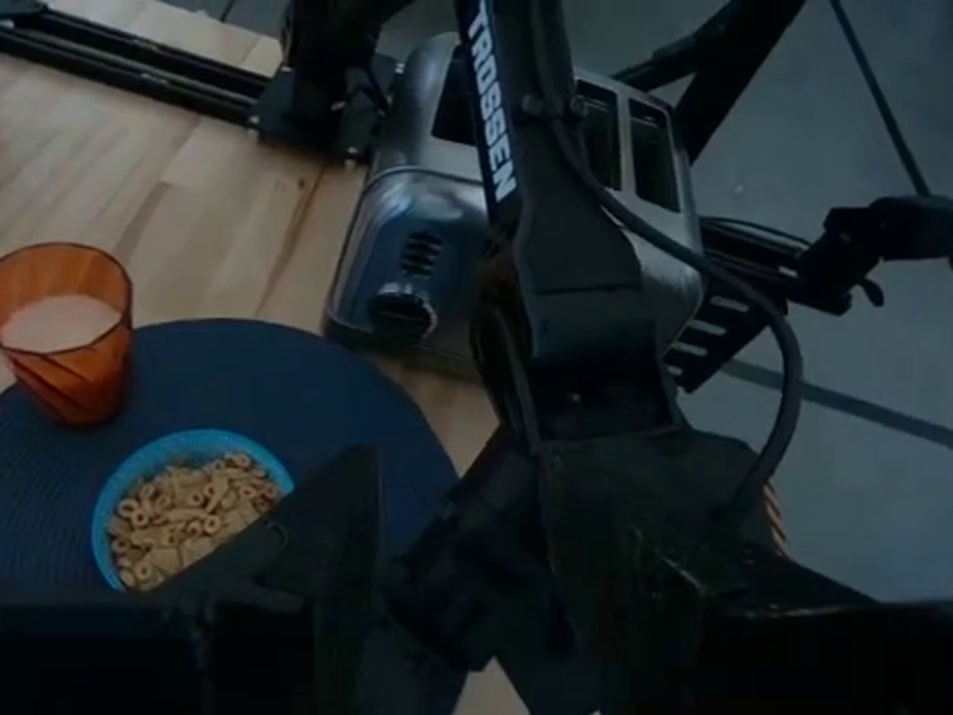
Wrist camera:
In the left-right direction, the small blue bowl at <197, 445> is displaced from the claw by 15 cm left.
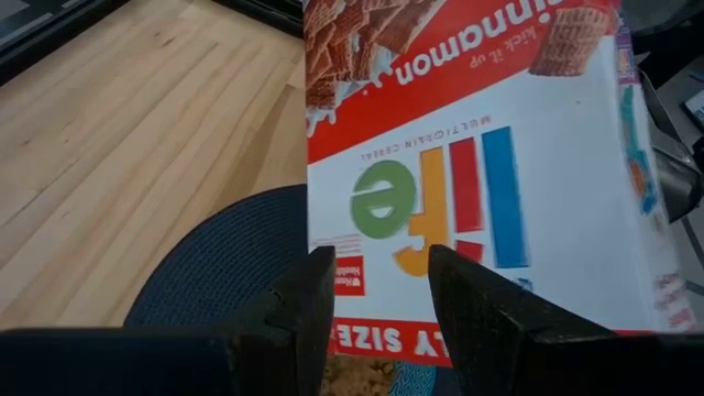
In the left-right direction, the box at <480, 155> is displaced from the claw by 6 cm right.
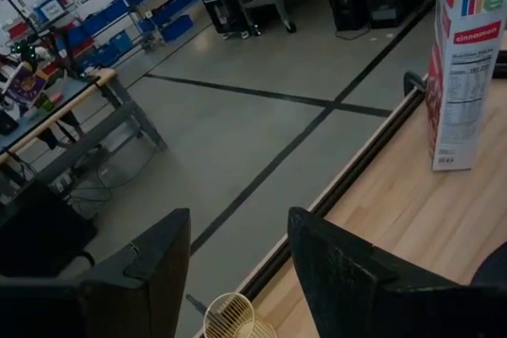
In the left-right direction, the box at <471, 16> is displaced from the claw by 30 cm right.
